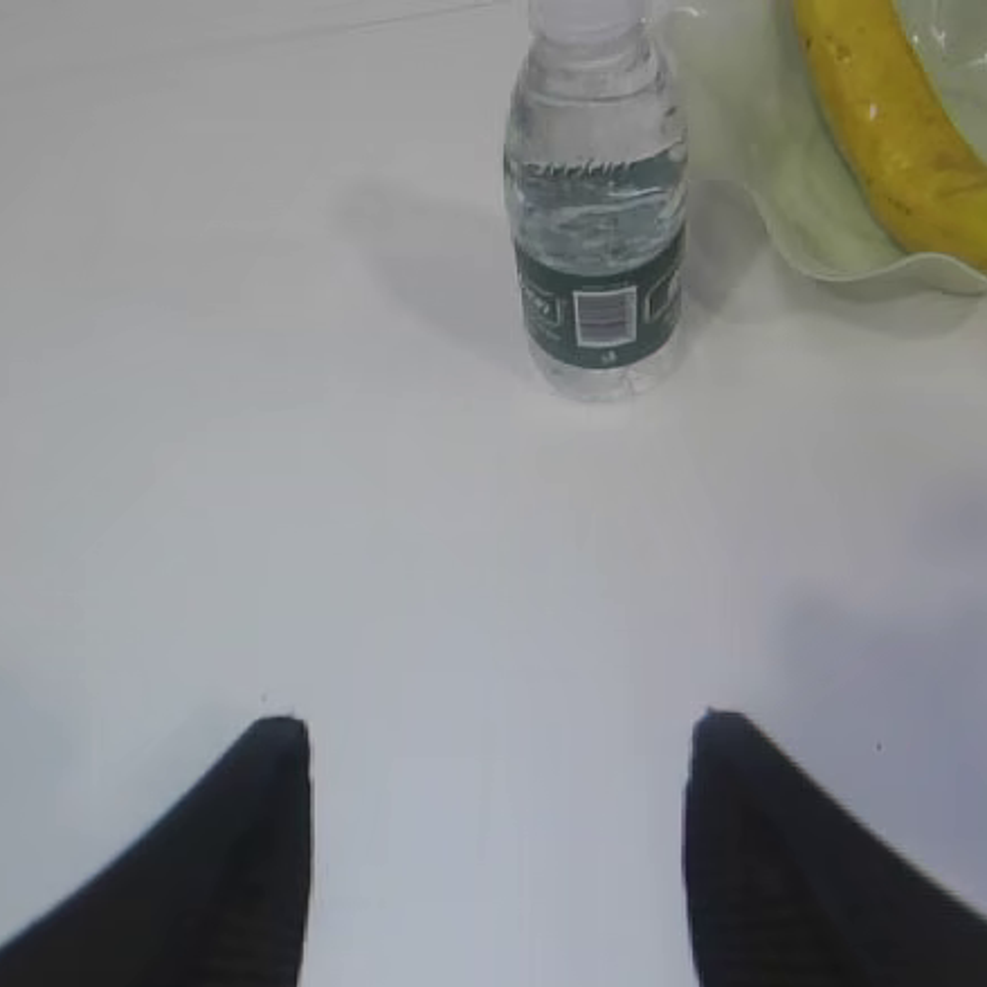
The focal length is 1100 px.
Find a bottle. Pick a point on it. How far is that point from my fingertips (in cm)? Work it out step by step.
Where the fingertips would meet: at (496, 794), depth ≈ 12.0 cm
Bottle: at (601, 203), depth ≈ 33.3 cm
Ahead = object depth − fingertip depth = 33.3 − 12.0 = 21.3 cm
Right of the fingertips ≈ 3.5 cm
Down from the fingertips ≈ -12.2 cm
Total distance = √(ahead² + right² + down²) = √(21.3² + 3.5² + (-12.2)²) = 24.8 cm
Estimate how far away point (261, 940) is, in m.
0.098
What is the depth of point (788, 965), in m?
0.087
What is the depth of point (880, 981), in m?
0.071
